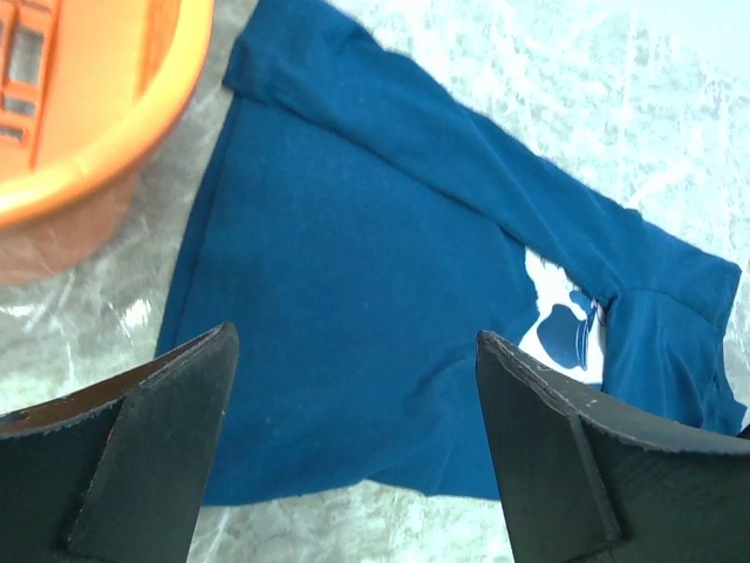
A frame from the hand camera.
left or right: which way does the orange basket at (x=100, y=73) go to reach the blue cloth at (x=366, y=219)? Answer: right
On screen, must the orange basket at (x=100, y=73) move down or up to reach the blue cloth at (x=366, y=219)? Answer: down
